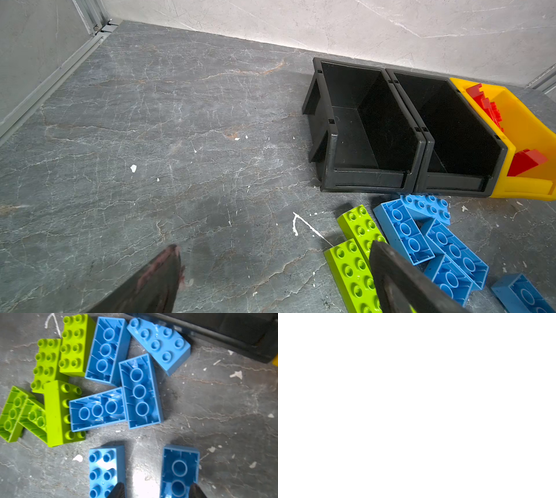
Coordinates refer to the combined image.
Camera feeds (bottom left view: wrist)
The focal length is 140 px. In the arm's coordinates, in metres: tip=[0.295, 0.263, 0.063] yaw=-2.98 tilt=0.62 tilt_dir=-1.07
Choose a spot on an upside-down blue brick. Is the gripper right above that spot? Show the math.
Upside-down blue brick: at (178, 486)
Spot straight below the gripper: (162, 476)
Error right in the image ≈ 0.014 m
Error up in the image ≈ -0.007 m
Image right, in the arm's axes = (cos(yaw), sin(yaw)) = (cos(-2.98), sin(-2.98)) = (-0.987, -0.161)
Image up, in the arm's axes = (-sin(yaw), cos(yaw)) = (0.161, -0.987)
Move = error right * image right + error up * image up = 0.014 * (-0.987, -0.161) + (-0.007) * (0.161, -0.987) = (-0.015, 0.005) m
Goal = tip + move = (0.295, 0.263) + (-0.015, 0.005) = (0.280, 0.268) m
Distance to move = sqrt((-0.015)^2 + 0.005^2) = 0.016 m
Lined up (within 0.02 m)? 0.016 < 0.02, so yes
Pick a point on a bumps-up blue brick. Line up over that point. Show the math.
Bumps-up blue brick: at (105, 475)
Spot straight below the gripper: (162, 476)
Error right in the image ≈ -0.057 m
Error up in the image ≈ -0.004 m
Image right, in the arm's axes = (cos(yaw), sin(yaw)) = (cos(-2.98), sin(-2.98)) = (-0.987, -0.161)
Image up, in the arm's axes = (-sin(yaw), cos(yaw)) = (0.161, -0.987)
Move = error right * image right + error up * image up = -0.057 * (-0.987, -0.161) + (-0.004) * (0.161, -0.987) = (0.056, 0.013) m
Goal = tip + move = (0.295, 0.263) + (0.056, 0.013) = (0.351, 0.276) m
Distance to move = sqrt(0.056^2 + 0.013^2) = 0.057 m
Lined up to begin with (within 0.02 m)? 0.057 >= 0.02, so no
